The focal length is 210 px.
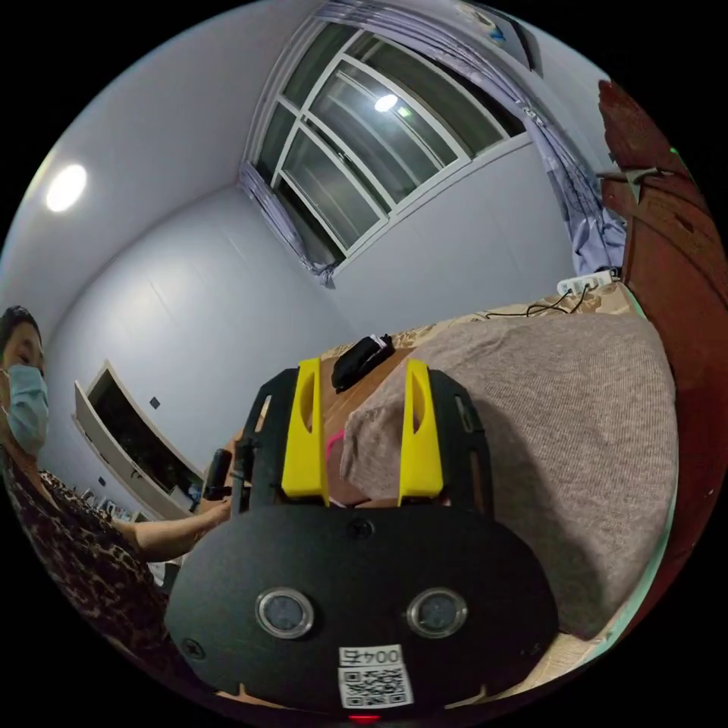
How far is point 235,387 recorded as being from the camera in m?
2.62
